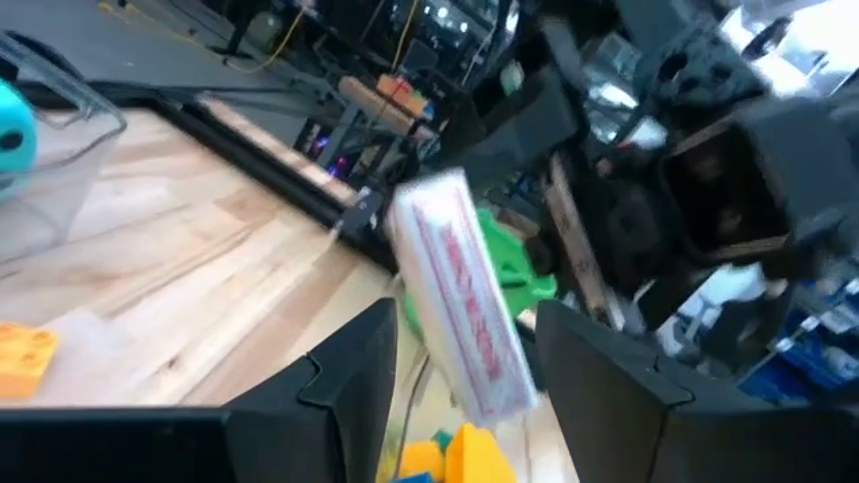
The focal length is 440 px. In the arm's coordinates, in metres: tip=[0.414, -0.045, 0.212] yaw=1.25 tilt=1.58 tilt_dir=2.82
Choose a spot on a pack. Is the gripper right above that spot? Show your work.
Pack: at (459, 307)
Going straight down, the gripper lands at: (457, 340)
Gap right in the picture ~ -0.003 m
Gap up in the picture ~ 0.006 m
Picture right, in the arm's axes = (cos(yaw), sin(yaw)) = (cos(1.25), sin(1.25)) = (0.315, 0.949)
Picture up, in the arm's axes = (-sin(yaw), cos(yaw)) = (-0.949, 0.315)
Move = gap right * picture right + gap up * picture up = -0.003 * (0.315, 0.949) + 0.006 * (-0.949, 0.315) = (-0.007, -0.001) m
Goal = tip + move = (0.414, -0.045) + (-0.007, -0.001) = (0.407, -0.046) m
Length of the move = sqrt((-0.007)**2 + (-0.001)**2) = 0.007 m
Lined up (within 0.02 m)? 0.007 < 0.02, so yes
